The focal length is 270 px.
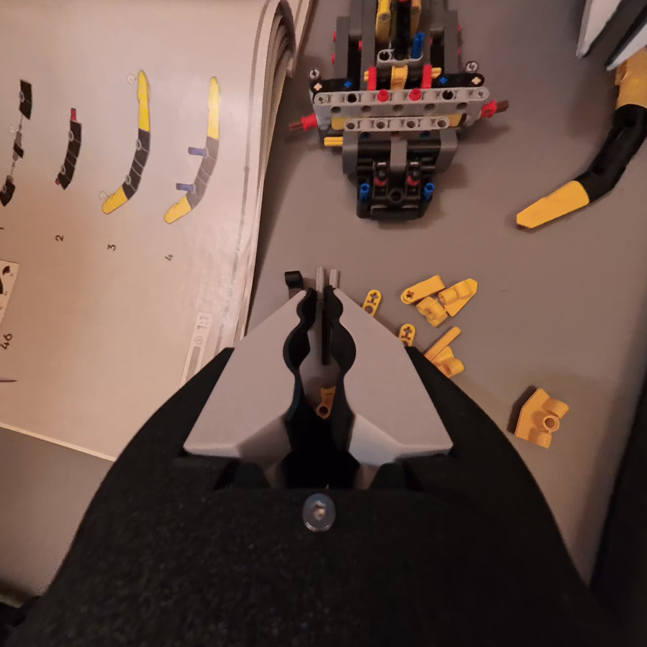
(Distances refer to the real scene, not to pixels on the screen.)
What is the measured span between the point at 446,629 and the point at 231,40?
0.221 meters

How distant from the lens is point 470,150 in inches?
6.32

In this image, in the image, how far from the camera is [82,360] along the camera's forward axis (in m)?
0.162

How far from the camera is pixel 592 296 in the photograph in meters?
0.145

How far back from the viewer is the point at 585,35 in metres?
0.115

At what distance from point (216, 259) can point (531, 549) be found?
16.9 cm

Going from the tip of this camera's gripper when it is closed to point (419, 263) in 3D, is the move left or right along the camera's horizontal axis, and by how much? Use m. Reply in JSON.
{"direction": "right", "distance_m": 0.055}

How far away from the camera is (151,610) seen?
0.128 feet

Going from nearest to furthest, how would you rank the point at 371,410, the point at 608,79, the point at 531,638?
the point at 531,638, the point at 371,410, the point at 608,79

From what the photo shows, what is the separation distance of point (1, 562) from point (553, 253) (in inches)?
13.91

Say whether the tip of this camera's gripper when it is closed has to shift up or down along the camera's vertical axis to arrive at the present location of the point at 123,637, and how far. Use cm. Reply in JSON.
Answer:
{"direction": "down", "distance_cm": 5.7}

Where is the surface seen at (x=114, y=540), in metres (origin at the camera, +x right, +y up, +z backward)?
(-0.038, -0.039, -0.049)

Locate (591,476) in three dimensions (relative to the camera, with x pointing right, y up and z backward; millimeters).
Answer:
(133, -76, -135)

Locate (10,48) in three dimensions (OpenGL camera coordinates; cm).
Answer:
(-18.0, 15.8, -15.6)

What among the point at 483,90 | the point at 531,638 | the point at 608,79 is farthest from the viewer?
the point at 608,79

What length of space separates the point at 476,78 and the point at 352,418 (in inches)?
6.94

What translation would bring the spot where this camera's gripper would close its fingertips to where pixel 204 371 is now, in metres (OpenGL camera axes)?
(-0.038, -0.030, 0.067)

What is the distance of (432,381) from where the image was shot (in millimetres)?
83

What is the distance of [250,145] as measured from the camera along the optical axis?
14.6 cm

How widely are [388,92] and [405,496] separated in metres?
0.176

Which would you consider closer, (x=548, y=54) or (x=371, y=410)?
(x=371, y=410)

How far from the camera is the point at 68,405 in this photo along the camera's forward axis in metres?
0.160

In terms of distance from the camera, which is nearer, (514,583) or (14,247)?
(514,583)

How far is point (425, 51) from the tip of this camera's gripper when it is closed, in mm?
156

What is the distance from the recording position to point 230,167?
151 mm

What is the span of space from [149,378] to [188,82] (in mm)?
164

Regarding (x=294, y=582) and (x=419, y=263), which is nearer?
(x=294, y=582)
